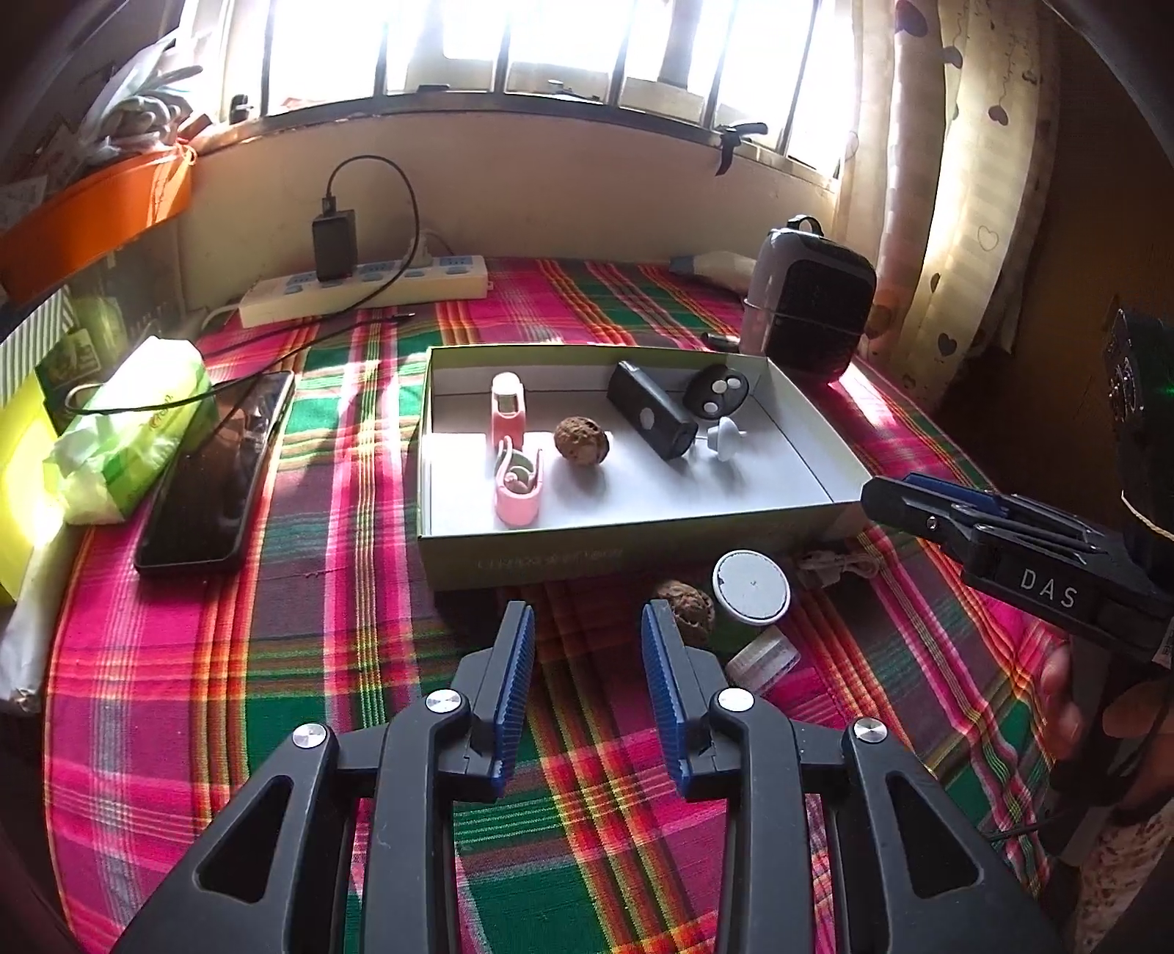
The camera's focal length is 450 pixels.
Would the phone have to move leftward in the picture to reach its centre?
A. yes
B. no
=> B.
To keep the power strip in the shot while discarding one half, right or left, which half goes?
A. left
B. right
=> B.
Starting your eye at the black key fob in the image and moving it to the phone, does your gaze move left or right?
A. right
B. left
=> B.
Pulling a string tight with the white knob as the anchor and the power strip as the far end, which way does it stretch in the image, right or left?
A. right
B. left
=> B.
